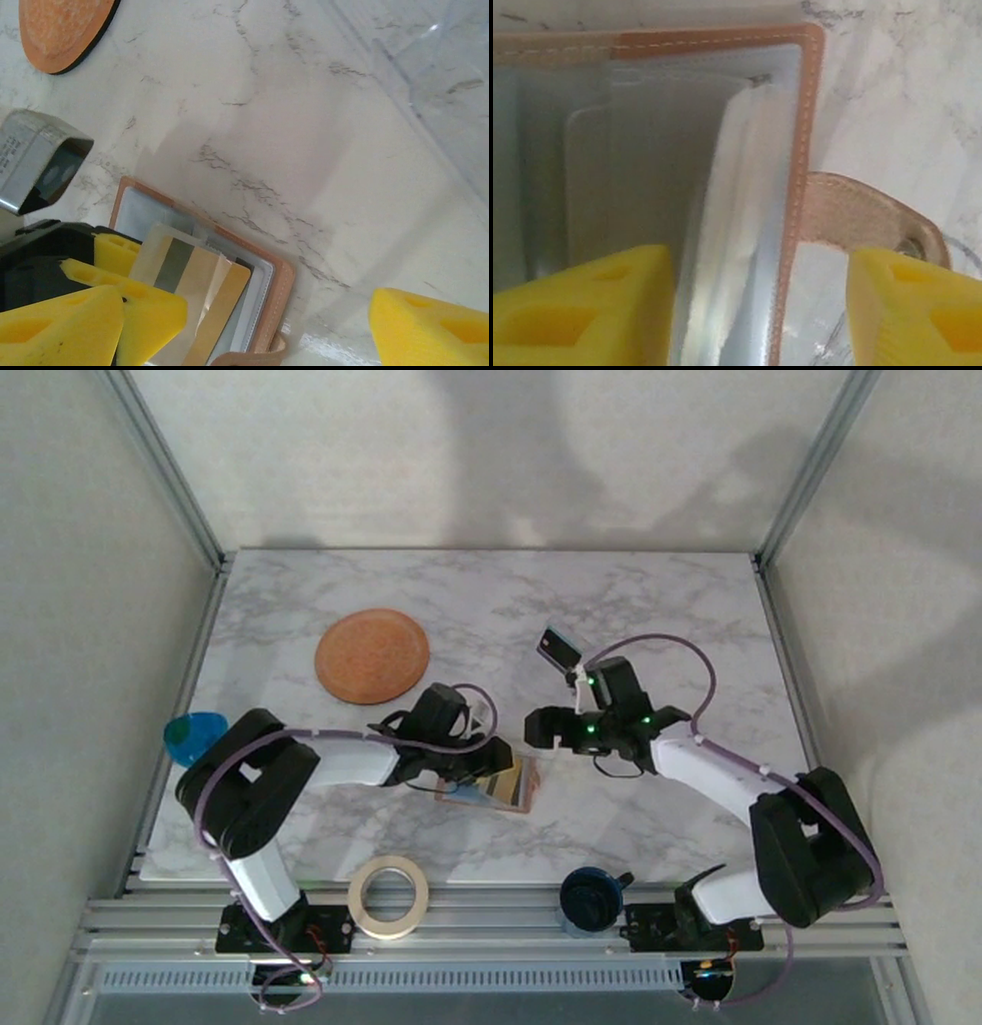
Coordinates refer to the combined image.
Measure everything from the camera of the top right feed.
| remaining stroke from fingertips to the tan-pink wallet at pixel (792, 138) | 5 cm. |
